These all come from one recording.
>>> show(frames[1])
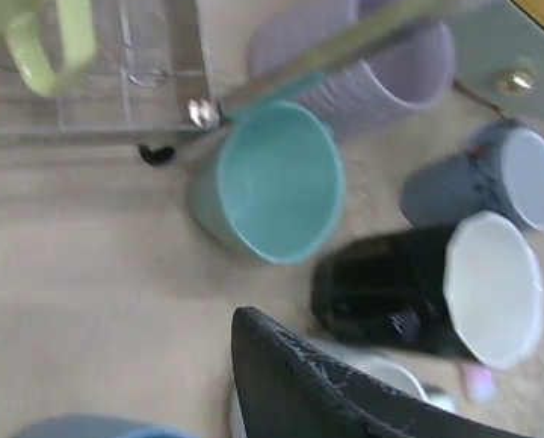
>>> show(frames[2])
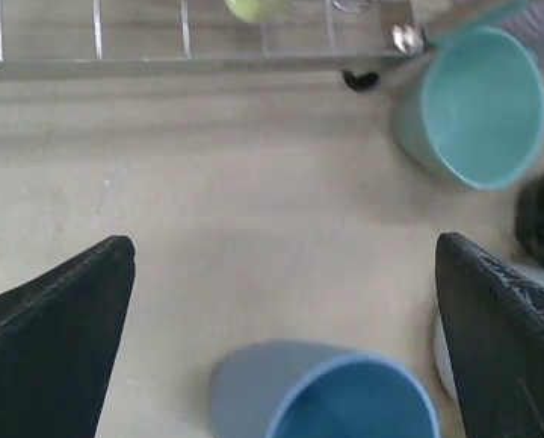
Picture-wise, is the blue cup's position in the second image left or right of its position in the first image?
right

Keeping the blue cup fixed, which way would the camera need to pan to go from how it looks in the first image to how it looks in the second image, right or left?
left

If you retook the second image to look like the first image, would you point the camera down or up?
up

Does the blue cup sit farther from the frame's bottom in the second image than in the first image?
yes

